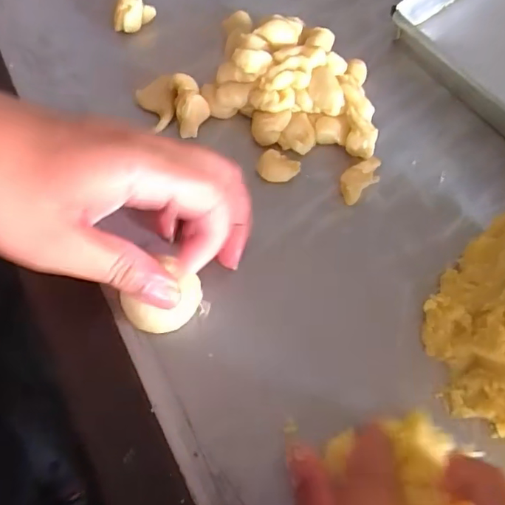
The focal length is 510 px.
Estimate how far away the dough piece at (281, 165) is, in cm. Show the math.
Edge pixels: (257, 165), (300, 165)
True span ≈ 2.6 cm
Span in the image = 300 - 257 = 43 px
Distance from the camera = focal length · true span / span in the image = 510 · 2.6 / 43 = 30.8 cm
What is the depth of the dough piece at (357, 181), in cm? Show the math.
Edge pixels: (342, 196), (379, 160)
True span ≈ 3.1 cm
Span in the image = √((379 - 342)² + (196 - 160)²) = 52 px
Distance from the camera = focal length · true span / span in the image = 510 · 3.1 / 52 = 30.4 cm
